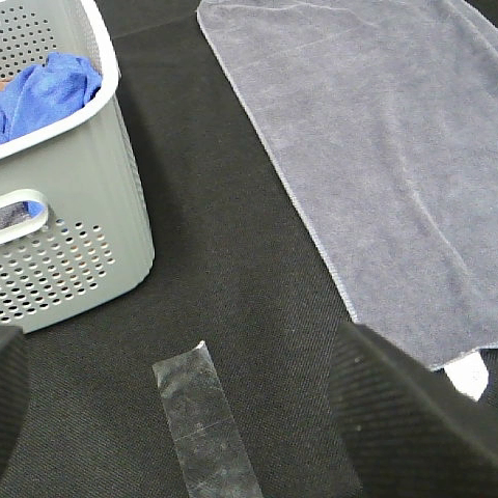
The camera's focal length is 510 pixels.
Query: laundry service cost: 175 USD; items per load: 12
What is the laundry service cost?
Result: The laundry service costs 175 USD.
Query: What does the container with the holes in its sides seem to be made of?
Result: It seems to be made of plastic.
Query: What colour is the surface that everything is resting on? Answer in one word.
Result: Black
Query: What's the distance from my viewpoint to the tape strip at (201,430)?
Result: around 359 mm
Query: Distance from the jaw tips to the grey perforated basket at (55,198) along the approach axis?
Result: around 211 mm
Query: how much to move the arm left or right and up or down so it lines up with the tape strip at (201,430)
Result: 19 mm right and 188 mm down
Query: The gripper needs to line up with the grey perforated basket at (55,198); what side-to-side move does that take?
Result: 75 mm left
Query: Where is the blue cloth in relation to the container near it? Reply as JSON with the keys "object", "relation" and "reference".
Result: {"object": "blue cloth", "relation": "in", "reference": "basket"}
